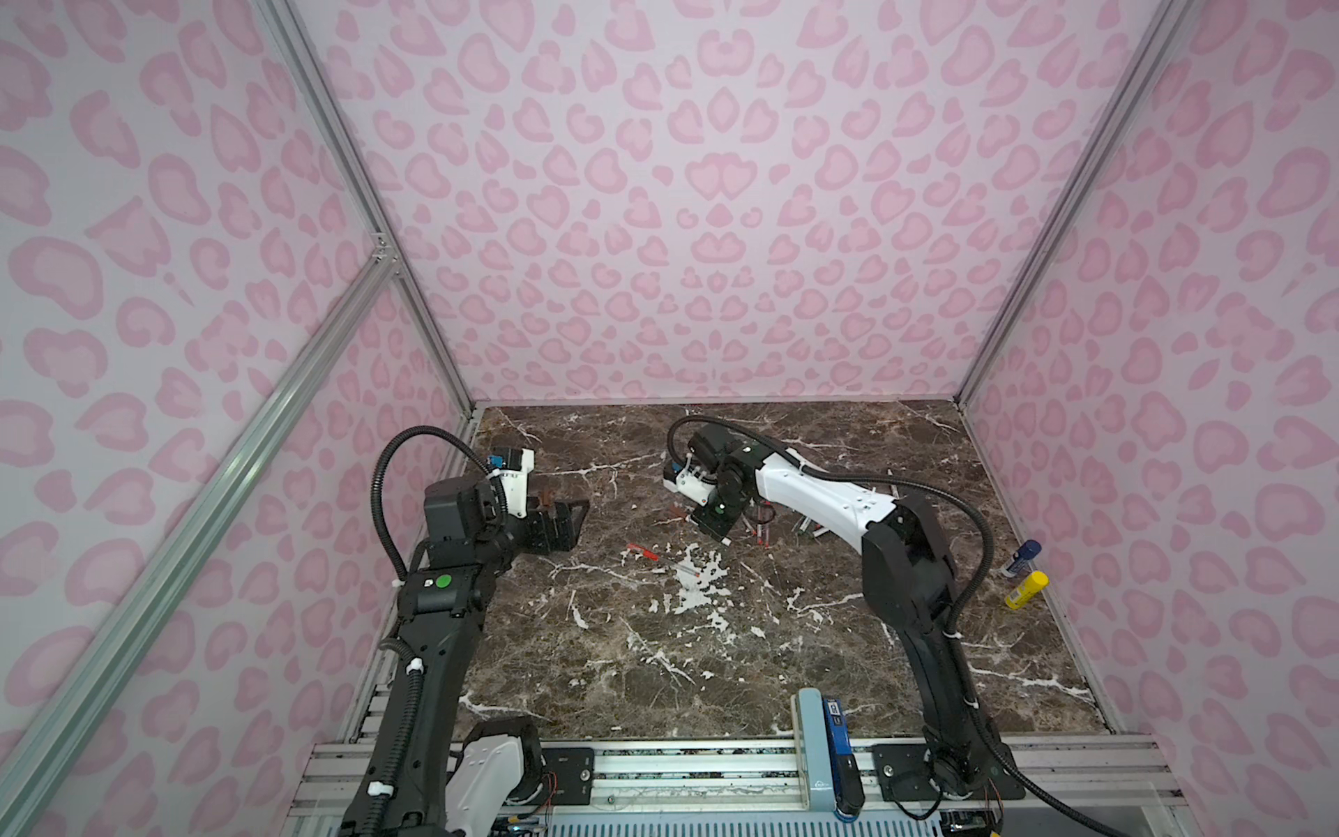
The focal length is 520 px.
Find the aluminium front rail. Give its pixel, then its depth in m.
(630, 774), 0.760 m
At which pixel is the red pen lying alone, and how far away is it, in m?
(632, 546), 0.987 m
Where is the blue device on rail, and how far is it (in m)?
(841, 759), 0.726 m
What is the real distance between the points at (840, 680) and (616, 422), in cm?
69.5
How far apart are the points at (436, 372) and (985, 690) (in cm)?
120.9
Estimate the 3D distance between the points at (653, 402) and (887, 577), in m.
0.799
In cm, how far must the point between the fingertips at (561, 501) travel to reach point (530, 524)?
10.4
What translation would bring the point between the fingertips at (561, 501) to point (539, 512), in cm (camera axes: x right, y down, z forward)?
-0.1, 0.1, -11.2
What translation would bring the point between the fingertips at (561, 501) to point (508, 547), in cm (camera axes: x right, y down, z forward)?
-3.3, 4.3, -13.4
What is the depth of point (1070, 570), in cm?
94.4
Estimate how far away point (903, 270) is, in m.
1.018
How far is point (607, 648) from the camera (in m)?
0.870
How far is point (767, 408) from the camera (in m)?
1.222
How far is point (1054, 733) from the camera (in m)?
0.790
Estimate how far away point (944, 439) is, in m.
1.159
